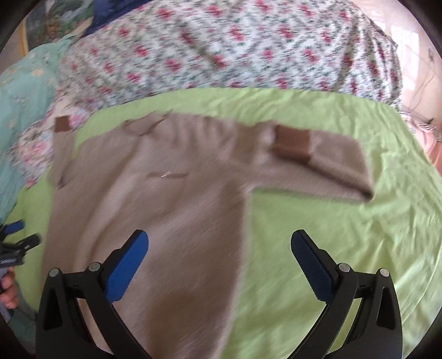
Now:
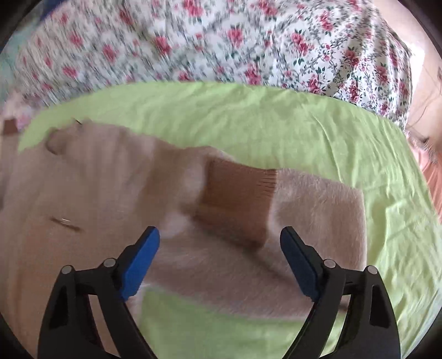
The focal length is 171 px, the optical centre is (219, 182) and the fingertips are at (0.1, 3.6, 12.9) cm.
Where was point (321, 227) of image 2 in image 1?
[339, 155]
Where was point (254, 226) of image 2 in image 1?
[305, 153]
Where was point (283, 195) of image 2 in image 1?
[316, 141]
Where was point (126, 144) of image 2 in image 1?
[213, 123]
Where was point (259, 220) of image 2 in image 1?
[306, 151]
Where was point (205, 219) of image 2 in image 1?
[279, 153]
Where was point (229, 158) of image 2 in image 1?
[285, 125]
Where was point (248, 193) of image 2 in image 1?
[298, 139]
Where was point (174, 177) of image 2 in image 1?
[255, 137]
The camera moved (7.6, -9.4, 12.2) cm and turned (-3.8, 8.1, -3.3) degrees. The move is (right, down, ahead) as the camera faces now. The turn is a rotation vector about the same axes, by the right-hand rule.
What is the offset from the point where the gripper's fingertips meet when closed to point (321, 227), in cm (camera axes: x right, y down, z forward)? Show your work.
In image 1: (339, 155)
Lens distortion: too large to triangulate
Depth by eye ≈ 13.9 cm
Right of the camera ≈ 9.8 cm
Down from the camera ≈ 4.3 cm
From the fingertips = (right, down, depth) - fingertips = (9.8, 4.3, 13.9) - (0.1, 3.6, 12.9) = (9.7, 0.7, 1.0) cm
Between the fingers? no
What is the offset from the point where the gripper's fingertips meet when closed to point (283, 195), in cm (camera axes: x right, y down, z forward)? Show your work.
In image 1: (316, 141)
Lens distortion: too large to triangulate
Depth by eye ≈ 15.8 cm
Right of the camera ≈ 6.3 cm
Down from the camera ≈ 1.3 cm
From the fingertips = (right, down, depth) - fingertips = (6.3, 1.3, 15.8) - (0.1, 3.6, 12.9) = (6.2, -2.3, 2.9) cm
Between the fingers? no
